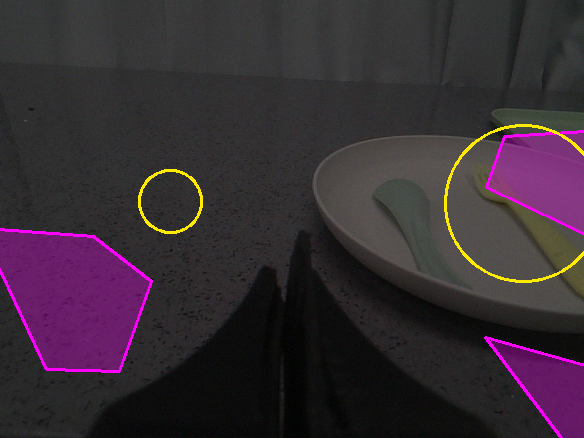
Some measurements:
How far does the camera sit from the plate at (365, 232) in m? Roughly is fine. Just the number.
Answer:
0.29
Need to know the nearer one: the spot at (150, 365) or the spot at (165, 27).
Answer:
spot at (150, 365)
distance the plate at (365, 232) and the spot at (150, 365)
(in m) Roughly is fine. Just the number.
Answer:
0.16
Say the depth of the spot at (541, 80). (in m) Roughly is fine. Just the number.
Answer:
0.73
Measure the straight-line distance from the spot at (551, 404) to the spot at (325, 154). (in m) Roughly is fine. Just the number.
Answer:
0.29
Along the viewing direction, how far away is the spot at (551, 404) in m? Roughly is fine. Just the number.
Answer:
0.18
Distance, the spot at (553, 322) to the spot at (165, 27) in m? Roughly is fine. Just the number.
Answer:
0.68
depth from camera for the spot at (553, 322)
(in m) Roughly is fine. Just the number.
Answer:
0.20
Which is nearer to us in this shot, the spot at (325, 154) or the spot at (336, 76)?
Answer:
spot at (325, 154)
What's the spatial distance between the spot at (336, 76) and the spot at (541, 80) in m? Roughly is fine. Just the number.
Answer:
0.33
